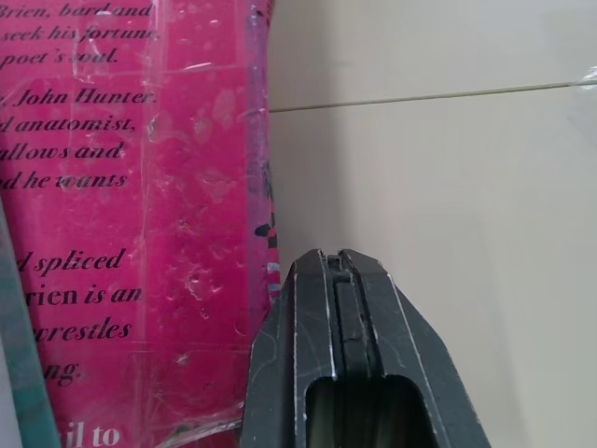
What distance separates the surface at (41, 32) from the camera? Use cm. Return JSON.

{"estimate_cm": 10.5}

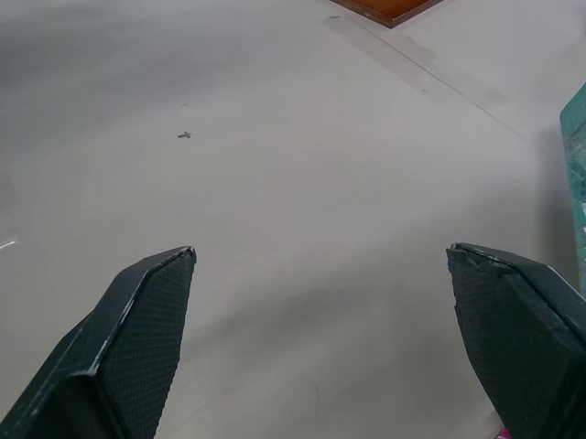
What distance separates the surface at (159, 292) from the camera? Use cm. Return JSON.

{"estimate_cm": 7.7}

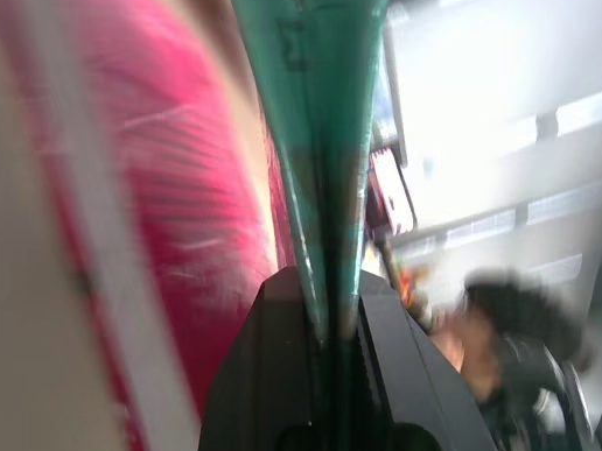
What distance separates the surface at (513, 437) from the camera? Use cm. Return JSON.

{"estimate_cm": 25.4}

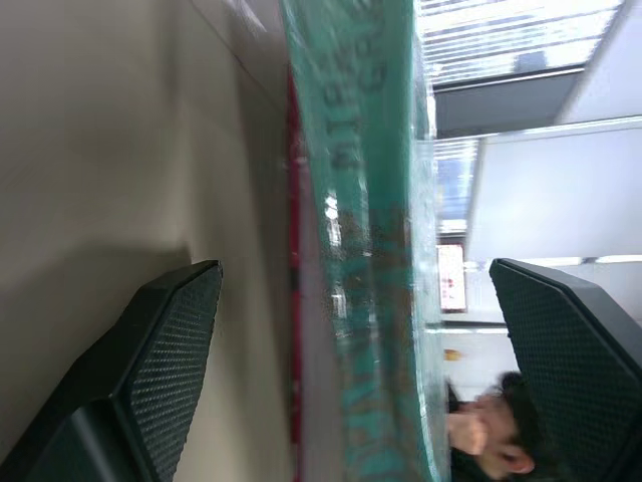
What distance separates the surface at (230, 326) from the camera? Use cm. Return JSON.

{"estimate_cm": 11.7}

